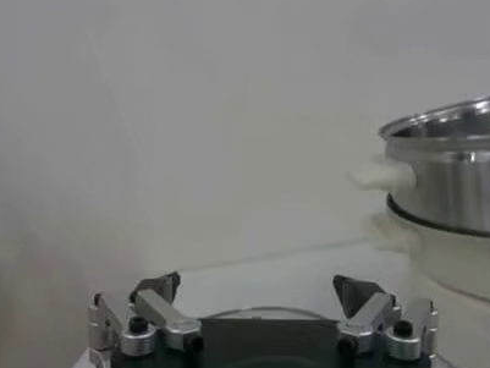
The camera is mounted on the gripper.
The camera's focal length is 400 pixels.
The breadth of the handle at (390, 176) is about 6.0 cm.
